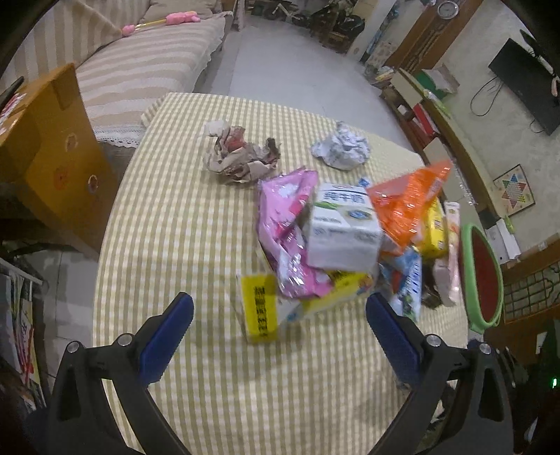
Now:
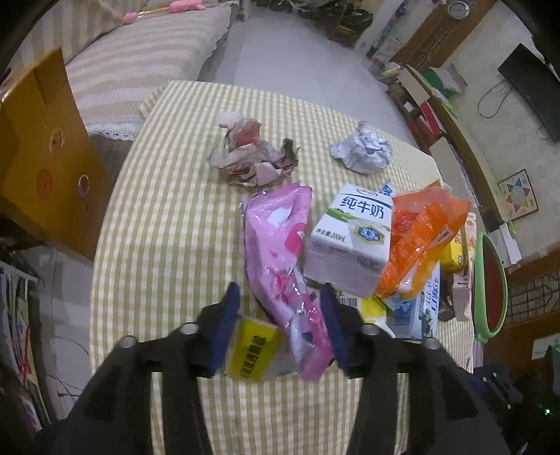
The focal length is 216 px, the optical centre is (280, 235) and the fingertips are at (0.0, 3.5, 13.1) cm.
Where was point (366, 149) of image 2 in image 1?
[343, 146]
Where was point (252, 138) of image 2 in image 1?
[240, 143]
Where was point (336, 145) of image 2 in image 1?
[317, 145]
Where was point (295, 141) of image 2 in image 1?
[280, 143]
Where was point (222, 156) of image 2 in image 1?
[217, 161]
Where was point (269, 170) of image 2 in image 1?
[260, 166]
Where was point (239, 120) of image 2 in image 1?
[226, 128]
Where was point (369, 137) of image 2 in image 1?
[346, 135]
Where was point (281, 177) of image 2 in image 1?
[270, 170]
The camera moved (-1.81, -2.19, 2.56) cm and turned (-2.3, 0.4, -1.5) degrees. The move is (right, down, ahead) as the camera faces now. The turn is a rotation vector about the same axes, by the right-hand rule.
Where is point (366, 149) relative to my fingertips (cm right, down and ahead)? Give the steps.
Same point in image 1: (343, 146)
Lens distortion: too large to triangulate
Depth ≈ 23.2 cm
Right of the camera ≈ 10.5 cm
Down from the camera ≈ -10.4 cm
Offset = (right, down, depth) - fingertips = (10.5, -10.4, 23.2) - (0.0, 3.5, 13.1) = (10.5, -13.9, 10.1) cm
Between the fingers? no
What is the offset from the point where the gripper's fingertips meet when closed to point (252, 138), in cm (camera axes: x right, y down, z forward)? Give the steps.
Same point in image 1: (240, 143)
Lens distortion: too large to triangulate
Depth ≈ 16.8 cm
Right of the camera ≈ -2.4 cm
Down from the camera ≈ -8.2 cm
Offset = (right, down, depth) - fingertips = (-2.4, -8.2, 16.8) - (0.0, 3.5, 13.1) = (-2.4, -11.7, 3.7) cm
Between the fingers? no
